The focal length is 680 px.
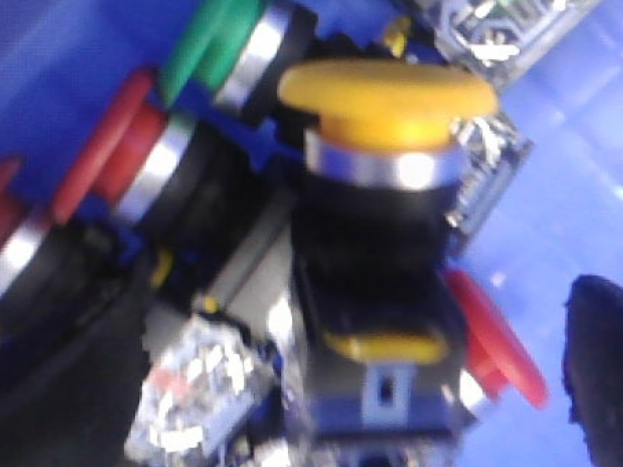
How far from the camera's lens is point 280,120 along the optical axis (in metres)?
0.15

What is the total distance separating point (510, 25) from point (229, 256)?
7.8cm

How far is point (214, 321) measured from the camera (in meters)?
0.15

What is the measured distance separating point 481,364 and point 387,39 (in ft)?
0.26

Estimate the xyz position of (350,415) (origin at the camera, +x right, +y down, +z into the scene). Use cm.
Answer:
(0.7, 3.1, 12.1)

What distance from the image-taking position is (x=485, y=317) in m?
0.16

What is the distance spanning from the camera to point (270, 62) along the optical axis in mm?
137

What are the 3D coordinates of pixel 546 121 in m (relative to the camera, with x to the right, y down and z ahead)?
(0.062, -0.030, 0.176)

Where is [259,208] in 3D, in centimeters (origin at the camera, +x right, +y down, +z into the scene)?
(-1.1, -0.5, 15.0)

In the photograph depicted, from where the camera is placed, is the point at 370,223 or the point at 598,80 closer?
the point at 370,223

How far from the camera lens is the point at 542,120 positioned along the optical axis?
0.18 meters

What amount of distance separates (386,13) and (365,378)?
0.10 metres

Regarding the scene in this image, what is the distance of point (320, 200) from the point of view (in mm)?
123

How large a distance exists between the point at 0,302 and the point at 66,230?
0.061 feet

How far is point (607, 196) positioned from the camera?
182 millimetres

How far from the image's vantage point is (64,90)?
0.578ft

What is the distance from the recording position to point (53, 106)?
0.582ft

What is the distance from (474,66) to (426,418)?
0.236ft

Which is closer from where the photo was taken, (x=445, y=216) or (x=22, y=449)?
(x=22, y=449)

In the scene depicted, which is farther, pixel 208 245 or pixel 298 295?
pixel 208 245

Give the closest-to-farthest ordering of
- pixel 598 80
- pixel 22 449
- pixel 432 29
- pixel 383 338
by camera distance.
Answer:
pixel 22 449 < pixel 383 338 < pixel 432 29 < pixel 598 80

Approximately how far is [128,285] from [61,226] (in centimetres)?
4.7

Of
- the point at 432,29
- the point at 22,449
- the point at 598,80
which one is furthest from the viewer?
the point at 598,80
